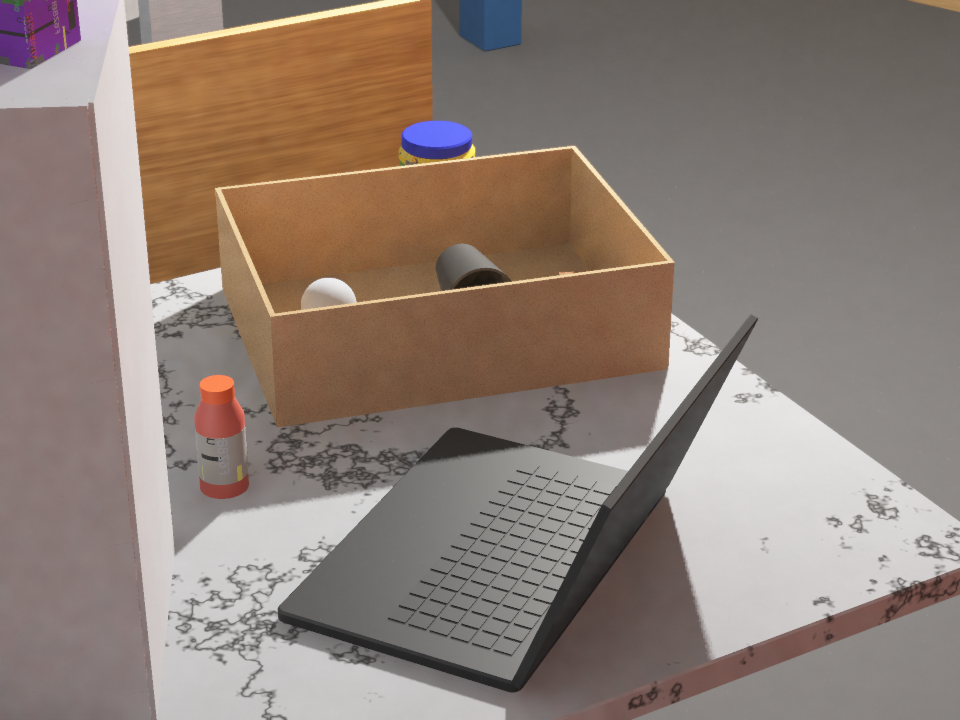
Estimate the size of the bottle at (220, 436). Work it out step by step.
True size ≈ 11.4 cm
Edges: (216, 375), (225, 498)
Size in the image = √((225 − 216)² + (498 − 375)²) = 123 px
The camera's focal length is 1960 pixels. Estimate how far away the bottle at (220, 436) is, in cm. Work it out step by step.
Distance from the camera = focal length × true size / size in the image = 1960 × 11.4 / 123 = 181.7 cm
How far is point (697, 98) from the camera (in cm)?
442.8
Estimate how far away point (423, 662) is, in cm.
155.3
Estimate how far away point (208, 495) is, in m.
1.77
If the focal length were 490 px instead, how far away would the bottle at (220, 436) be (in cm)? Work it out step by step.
Distance from the camera = focal length × true size / size in the image = 490 × 11.4 / 123 = 45.4 cm
